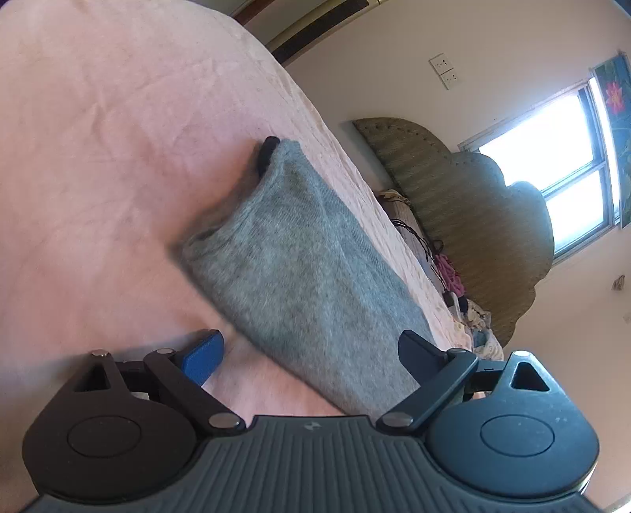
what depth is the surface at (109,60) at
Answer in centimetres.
around 12.4 centimetres

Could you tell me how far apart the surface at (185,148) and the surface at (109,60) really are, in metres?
around 0.089 metres

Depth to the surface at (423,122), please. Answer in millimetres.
around 1182 millimetres

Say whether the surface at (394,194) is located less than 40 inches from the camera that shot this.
no

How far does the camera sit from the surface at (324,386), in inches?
around 6.5 inches

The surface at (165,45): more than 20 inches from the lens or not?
no

